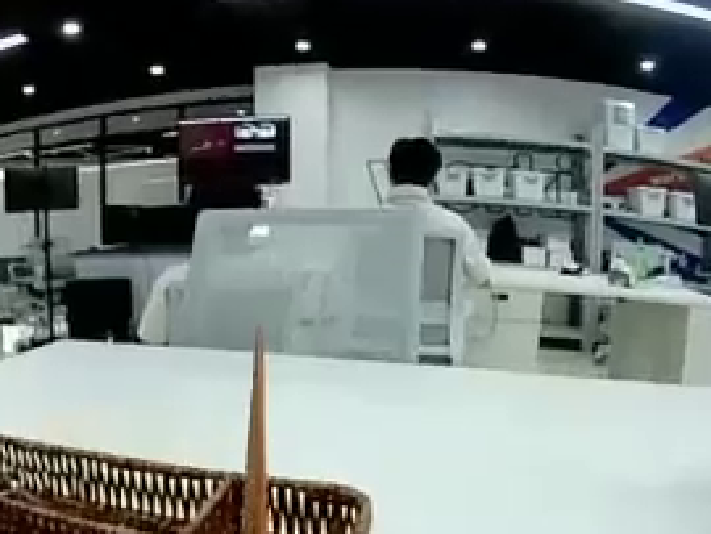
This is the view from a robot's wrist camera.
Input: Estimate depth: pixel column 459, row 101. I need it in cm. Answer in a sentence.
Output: Pixel column 459, row 101 has a depth from the camera of 517.3 cm.
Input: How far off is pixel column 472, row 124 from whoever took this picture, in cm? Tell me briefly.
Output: Pixel column 472, row 124 is at a depth of 515.4 cm.
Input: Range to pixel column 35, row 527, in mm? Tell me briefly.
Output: Pixel column 35, row 527 is at a depth of 275 mm.
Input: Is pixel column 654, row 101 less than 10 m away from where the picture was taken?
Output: Yes.
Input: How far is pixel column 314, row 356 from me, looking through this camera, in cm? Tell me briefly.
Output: Pixel column 314, row 356 is at a depth of 89.1 cm.
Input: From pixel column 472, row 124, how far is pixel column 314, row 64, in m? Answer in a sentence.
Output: In the real scene, pixel column 472, row 124 and pixel column 314, row 64 are separated by 1.620 m, point to point.
